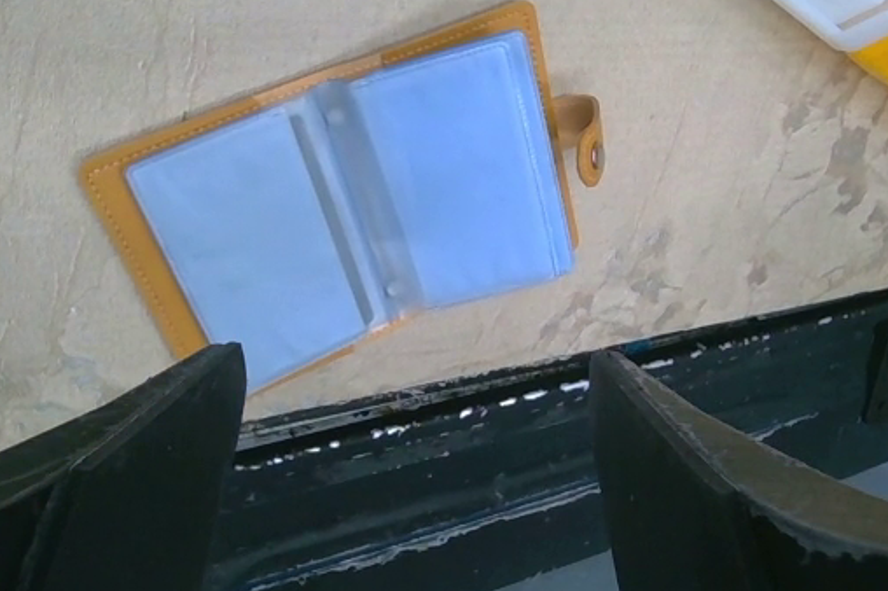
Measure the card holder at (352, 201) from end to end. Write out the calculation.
Actual size ~ 17.0 cm
Edge pixels: (139, 285), (597, 114)
Size in the image = sqrt((597 - 139)**2 + (285 - 114)**2) = 489 px
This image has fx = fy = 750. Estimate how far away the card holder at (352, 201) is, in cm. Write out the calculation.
Distance from the camera = focal length * actual size / size in the image = 750 * 17.0 / 489 = 26.1 cm
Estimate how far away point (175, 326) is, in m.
0.255
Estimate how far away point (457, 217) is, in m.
0.270
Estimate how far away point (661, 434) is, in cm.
9.9
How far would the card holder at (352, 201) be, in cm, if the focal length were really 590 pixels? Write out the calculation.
Distance from the camera = focal length * actual size / size in the image = 590 * 17.0 / 489 = 20.5 cm
